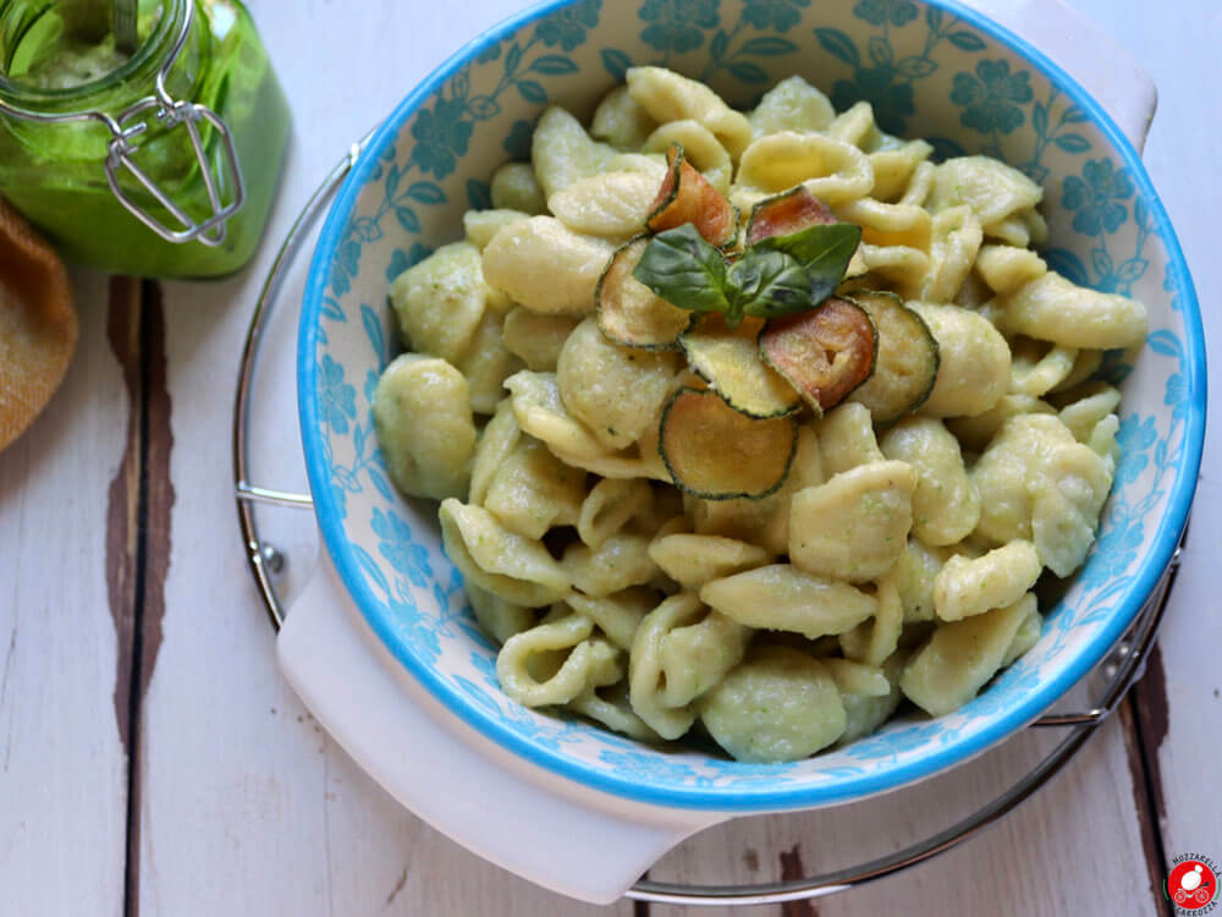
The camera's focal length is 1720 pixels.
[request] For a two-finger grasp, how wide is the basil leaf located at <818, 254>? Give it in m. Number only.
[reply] 0.016
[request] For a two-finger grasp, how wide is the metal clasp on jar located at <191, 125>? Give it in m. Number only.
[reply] 0.028
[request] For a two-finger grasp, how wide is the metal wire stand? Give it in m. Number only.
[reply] 0.206
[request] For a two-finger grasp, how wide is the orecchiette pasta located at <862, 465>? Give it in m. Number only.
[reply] 0.153
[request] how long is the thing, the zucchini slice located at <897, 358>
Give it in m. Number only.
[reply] 0.025
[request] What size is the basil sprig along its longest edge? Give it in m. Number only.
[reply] 0.042
